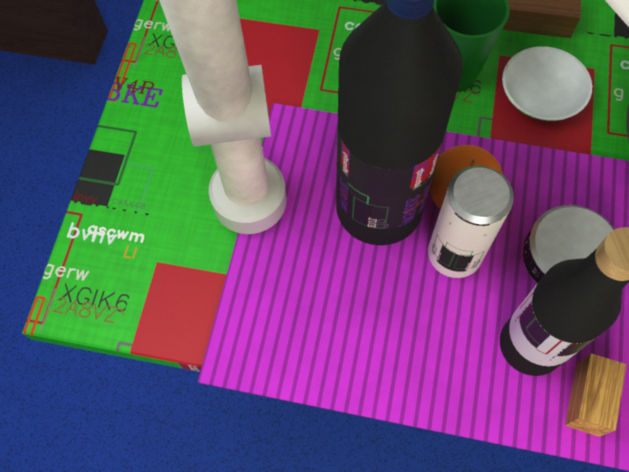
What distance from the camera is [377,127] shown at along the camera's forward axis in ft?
1.658

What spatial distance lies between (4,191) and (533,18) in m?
1.389

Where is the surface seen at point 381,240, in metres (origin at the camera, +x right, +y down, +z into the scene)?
(0.065, 0.004, 0.687)

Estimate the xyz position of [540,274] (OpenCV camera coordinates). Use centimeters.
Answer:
(21.1, 3.6, 65.9)

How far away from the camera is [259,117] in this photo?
54.0cm

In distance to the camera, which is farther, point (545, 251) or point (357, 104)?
point (545, 251)

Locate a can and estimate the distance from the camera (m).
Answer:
(469, 220), 0.565 m

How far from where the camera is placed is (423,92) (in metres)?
0.477

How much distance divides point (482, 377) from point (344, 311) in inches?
5.50

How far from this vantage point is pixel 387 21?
1.482 feet

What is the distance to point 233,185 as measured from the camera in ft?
2.106

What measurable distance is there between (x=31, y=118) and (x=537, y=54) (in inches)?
56.33

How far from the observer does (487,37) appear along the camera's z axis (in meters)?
0.675

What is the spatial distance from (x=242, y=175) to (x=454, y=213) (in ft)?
0.616

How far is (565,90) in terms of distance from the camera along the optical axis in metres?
0.765

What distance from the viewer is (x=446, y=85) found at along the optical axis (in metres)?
0.484

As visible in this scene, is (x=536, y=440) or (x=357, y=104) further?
(x=536, y=440)

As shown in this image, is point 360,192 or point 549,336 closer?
point 549,336

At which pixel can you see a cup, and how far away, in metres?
[473, 23], 0.744 metres
